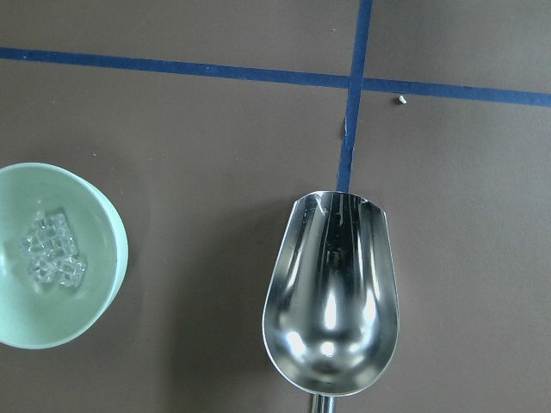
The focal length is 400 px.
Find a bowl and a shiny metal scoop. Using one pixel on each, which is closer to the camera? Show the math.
Bowl: at (43, 316), depth ≈ 32.5 cm
Shiny metal scoop: at (330, 320), depth ≈ 29.5 cm
Depths: 29.5 < 32.5
Closer to the camera: shiny metal scoop
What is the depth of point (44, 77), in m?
0.347
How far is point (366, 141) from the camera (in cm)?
32.2
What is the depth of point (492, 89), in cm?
31.3
